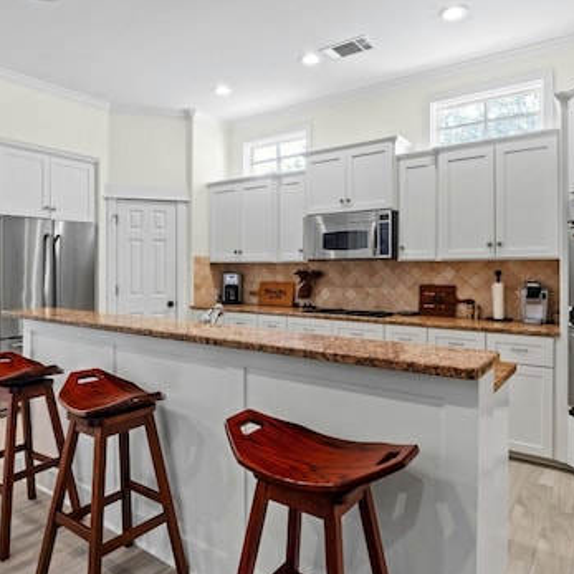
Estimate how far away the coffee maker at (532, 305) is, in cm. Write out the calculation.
Opposite edges: (534, 280), (534, 324)
Physical size ≈ 32.0 cm
Size in the image = 324 - 280 = 44 px
Focal length ≈ 490 px
Depth = focal length × physical size / size in the image = 490 × 32.0 / 44 = 356.4 cm
